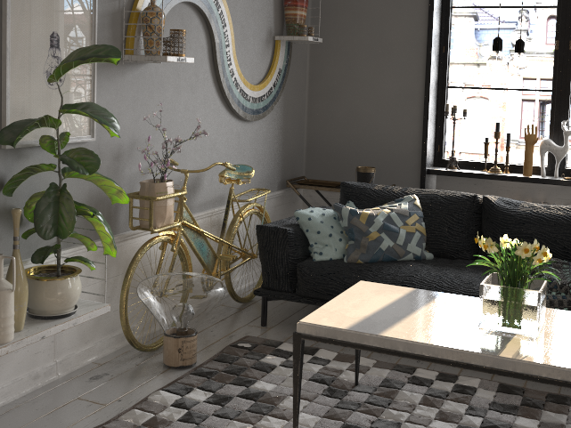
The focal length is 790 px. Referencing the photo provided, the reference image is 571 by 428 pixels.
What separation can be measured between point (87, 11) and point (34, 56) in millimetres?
413

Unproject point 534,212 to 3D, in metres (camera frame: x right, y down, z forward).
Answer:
(1.40, -0.01, 4.42)

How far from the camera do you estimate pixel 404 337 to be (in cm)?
288

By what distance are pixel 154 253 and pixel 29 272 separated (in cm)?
76

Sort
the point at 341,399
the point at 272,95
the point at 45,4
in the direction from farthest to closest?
the point at 272,95 → the point at 341,399 → the point at 45,4

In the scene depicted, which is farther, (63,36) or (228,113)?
(228,113)

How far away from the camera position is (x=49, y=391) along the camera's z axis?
3.59 m

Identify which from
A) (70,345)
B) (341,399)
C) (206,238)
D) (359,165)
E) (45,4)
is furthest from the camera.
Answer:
(359,165)

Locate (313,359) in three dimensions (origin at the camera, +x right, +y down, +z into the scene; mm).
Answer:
(139, 727, 4035)

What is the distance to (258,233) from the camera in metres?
4.54

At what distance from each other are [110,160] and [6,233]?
74cm

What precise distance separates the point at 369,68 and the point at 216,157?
5.19ft

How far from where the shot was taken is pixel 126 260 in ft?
13.7

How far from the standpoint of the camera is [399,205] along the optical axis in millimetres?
4608

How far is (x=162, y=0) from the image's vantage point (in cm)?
376

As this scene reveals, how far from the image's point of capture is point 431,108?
5.70 m

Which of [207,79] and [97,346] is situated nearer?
[97,346]

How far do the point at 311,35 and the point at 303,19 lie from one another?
0.13m

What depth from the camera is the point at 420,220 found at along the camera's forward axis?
457 cm

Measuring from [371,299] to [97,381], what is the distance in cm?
134

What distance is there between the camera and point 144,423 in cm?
327

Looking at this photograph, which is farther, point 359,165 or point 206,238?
point 359,165

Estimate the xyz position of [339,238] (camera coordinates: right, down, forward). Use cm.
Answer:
(31, 13, 452)
